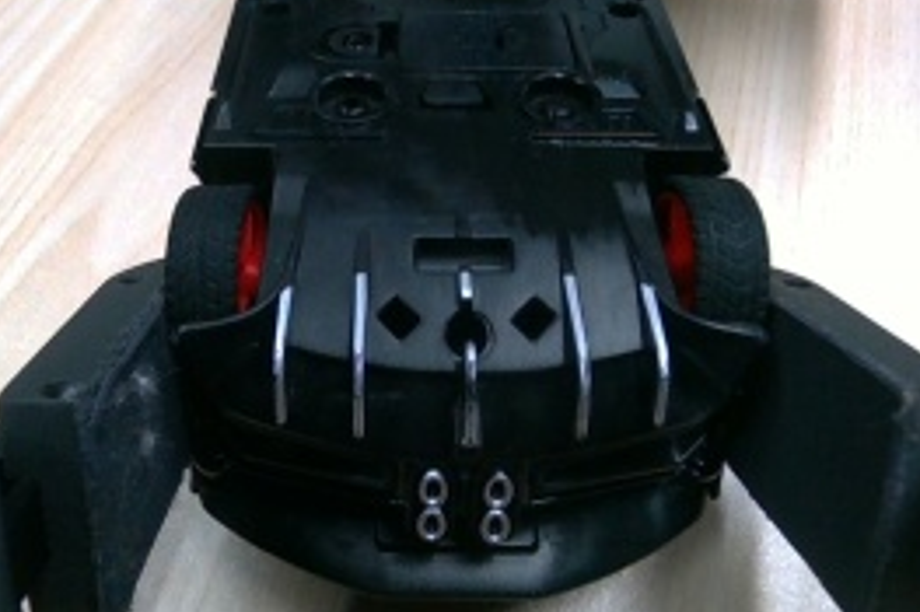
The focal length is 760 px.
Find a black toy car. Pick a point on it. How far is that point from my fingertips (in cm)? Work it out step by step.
Where the fingertips would meet: at (449, 306), depth ≈ 11.4 cm
Black toy car: at (463, 295), depth ≈ 7.3 cm
Forward = object depth − fingertip depth = 7.3 − 11.4 = -4.1 cm
Right of the fingertips ≈ -0.2 cm
Down from the fingertips ≈ -0.4 cm
Straight-line distance = √(forward² + right² + down²) = √((-4.1)² + (-0.2)² + (-0.4)²) = 4.1 cm
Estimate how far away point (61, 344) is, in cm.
7.1
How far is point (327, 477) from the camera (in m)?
0.078
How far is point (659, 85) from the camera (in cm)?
9.0
